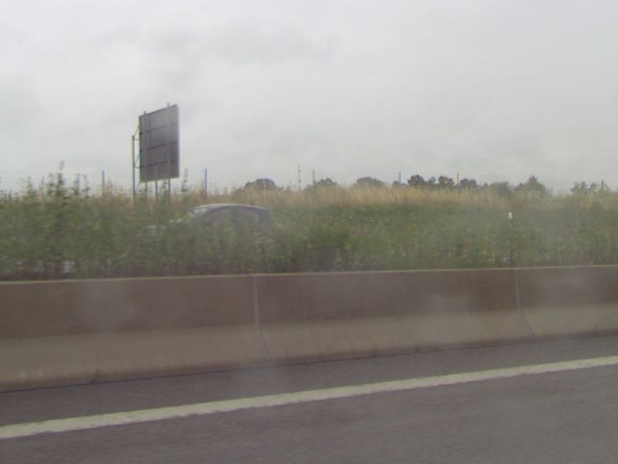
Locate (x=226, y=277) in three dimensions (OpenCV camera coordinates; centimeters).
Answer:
(-78, 40, 787)

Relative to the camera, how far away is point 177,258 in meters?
8.57

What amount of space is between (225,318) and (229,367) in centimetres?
51

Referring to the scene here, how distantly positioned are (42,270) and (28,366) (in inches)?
47.3

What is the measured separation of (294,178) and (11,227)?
33.7m

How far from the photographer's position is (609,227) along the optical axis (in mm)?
12514

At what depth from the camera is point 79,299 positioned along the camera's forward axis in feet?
23.3

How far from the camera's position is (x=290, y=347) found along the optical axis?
810 centimetres

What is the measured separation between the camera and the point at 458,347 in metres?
9.06

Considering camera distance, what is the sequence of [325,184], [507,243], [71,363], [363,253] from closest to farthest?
[71,363], [363,253], [507,243], [325,184]

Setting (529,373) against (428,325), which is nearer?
(529,373)

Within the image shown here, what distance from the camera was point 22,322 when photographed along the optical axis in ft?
22.6

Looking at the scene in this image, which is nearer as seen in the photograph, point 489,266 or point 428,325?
point 428,325

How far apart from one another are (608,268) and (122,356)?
661cm

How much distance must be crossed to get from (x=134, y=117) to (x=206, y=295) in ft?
81.9

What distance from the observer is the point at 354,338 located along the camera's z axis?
855cm

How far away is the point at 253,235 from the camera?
9.20 m

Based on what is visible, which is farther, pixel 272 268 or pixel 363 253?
pixel 363 253

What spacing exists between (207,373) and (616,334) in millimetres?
5166

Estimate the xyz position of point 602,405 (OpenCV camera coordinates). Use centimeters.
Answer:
(217, 123, 660)

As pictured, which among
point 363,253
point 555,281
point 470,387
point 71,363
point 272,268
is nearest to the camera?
point 71,363

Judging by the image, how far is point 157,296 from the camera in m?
7.49

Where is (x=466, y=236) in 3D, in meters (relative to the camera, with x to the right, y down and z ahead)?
(1.82, 0.05, 10.19)
